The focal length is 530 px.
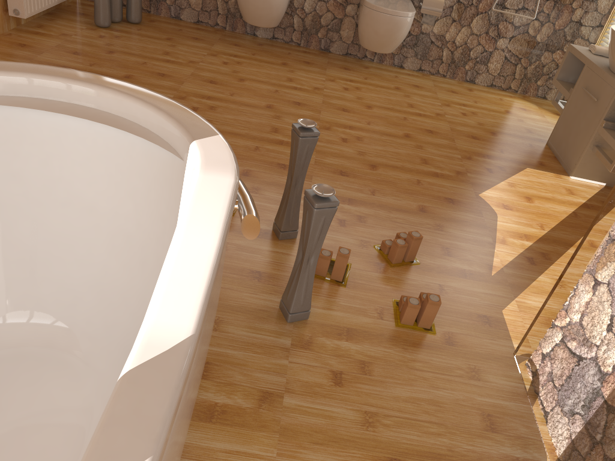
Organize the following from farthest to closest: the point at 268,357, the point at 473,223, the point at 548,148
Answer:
the point at 548,148
the point at 473,223
the point at 268,357

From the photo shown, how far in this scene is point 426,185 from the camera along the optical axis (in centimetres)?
269

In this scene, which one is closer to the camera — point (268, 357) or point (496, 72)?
point (268, 357)

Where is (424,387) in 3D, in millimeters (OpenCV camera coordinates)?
(352, 471, 1598)

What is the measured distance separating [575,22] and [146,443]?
438 centimetres

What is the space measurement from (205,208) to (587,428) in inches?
43.2

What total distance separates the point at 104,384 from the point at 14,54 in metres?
2.47

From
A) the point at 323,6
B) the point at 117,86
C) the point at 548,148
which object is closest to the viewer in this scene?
the point at 117,86

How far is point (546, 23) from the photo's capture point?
400 centimetres

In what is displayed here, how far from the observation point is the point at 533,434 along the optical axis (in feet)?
5.02

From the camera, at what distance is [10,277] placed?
4.55 ft

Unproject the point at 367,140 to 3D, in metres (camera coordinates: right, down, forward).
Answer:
(0.34, -0.50, 2.99)

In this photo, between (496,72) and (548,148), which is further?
(496,72)

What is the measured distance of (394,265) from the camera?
2.07 meters

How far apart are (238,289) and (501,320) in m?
0.95

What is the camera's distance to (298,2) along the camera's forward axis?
4.03 metres

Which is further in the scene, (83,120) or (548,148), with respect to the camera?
(548,148)

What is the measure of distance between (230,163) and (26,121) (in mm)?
568

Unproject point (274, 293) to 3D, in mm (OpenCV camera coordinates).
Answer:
(-113, 215, 1809)

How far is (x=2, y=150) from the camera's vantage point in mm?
1282

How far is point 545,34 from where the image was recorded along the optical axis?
4.04m

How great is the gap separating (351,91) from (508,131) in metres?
1.08

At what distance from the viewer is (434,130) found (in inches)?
131
